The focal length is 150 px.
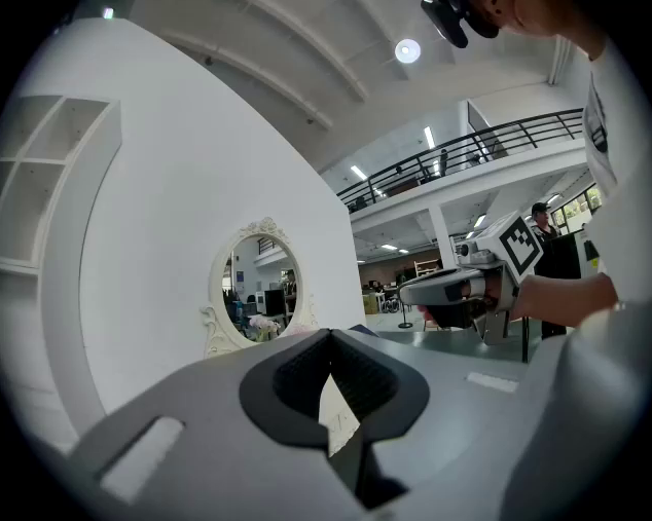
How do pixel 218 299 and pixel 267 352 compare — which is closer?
pixel 267 352

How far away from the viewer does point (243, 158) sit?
0.790 m

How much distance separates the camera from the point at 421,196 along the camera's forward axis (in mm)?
2589

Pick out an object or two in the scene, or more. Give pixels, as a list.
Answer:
- black balcony railing (469,151)
- round ceiling lamp (408,50)

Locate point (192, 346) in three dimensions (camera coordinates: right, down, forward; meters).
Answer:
(-0.548, 0.358, 0.476)

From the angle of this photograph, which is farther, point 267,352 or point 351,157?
point 351,157

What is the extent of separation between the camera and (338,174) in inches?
198.33

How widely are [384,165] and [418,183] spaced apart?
95.54 inches

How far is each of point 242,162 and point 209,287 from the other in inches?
29.00

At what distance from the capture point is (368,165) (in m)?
4.665

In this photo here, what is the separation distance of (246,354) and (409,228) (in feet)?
15.849

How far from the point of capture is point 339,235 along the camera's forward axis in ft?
4.706

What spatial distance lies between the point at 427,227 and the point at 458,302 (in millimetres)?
4956

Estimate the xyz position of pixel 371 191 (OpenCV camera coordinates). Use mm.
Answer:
(1094, -1653, 3449)

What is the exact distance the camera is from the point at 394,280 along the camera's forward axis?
21.482 feet

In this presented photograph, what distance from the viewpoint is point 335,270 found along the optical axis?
127.5 cm

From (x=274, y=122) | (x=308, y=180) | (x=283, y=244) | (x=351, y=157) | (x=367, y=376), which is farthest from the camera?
(x=351, y=157)

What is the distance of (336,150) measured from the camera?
4.119m
